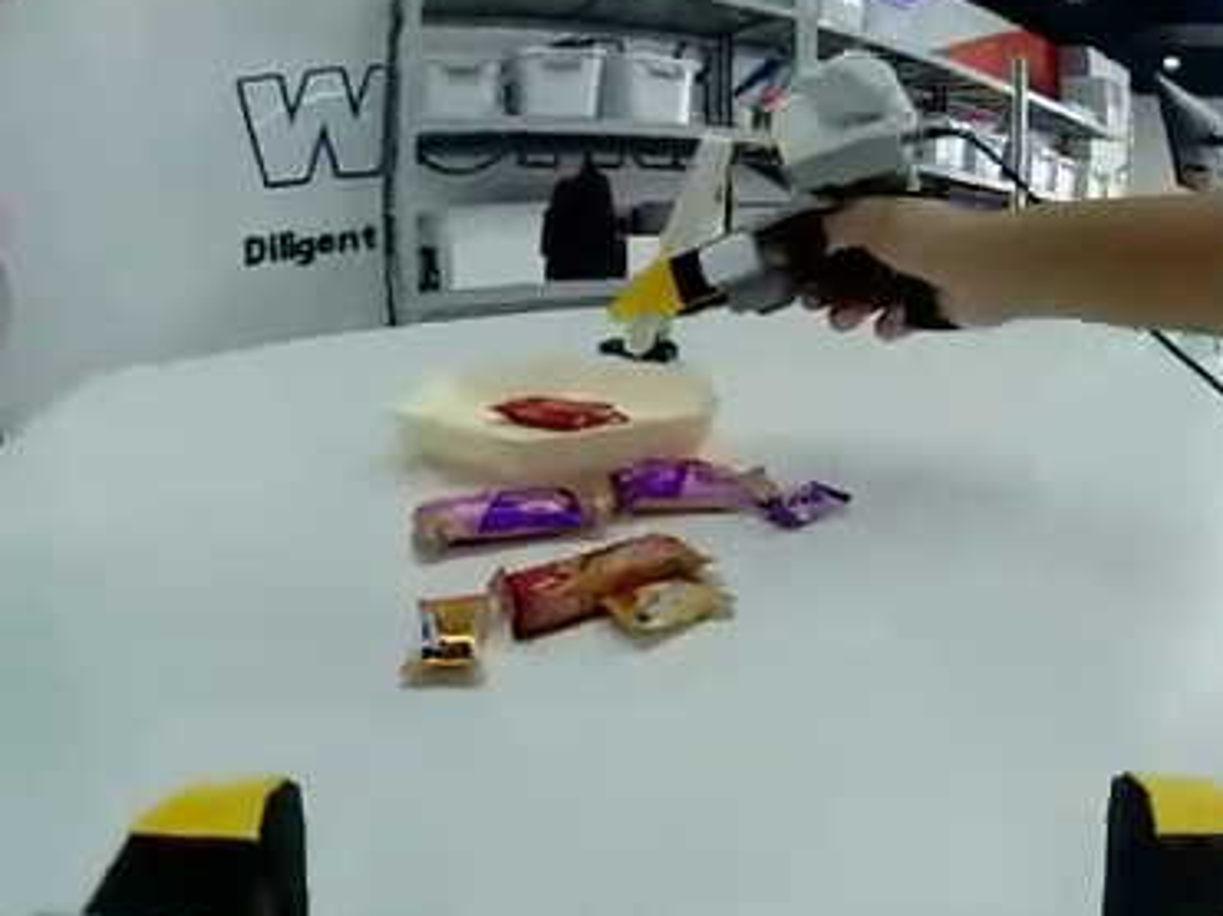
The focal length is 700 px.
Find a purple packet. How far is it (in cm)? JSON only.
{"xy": [522, 512], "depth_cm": 30.1}
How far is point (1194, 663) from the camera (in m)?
0.207
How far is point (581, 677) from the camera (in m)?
0.215
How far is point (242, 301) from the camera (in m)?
2.274
